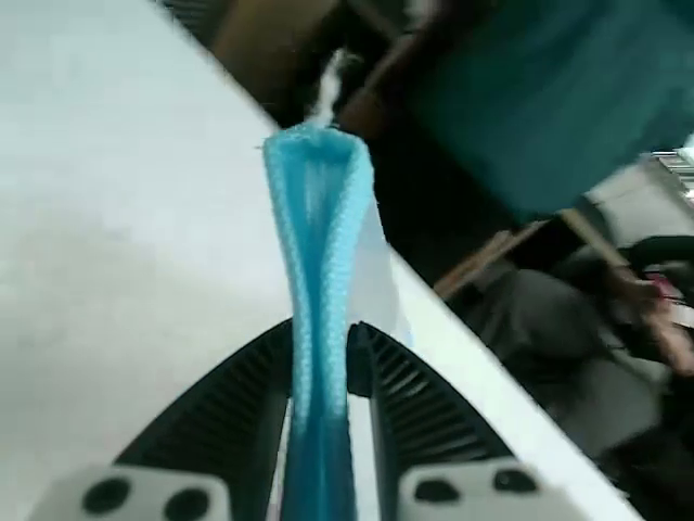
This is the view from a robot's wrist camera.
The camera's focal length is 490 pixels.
How far away from the viewer does the point at 138,342 sit?
Answer:
25.7 centimetres
Camera-wise, the point at 424,315 or the point at 563,167, which is closer?
Answer:
The point at 424,315
Depth reading at the point at 445,135?
Answer:
96.3 centimetres
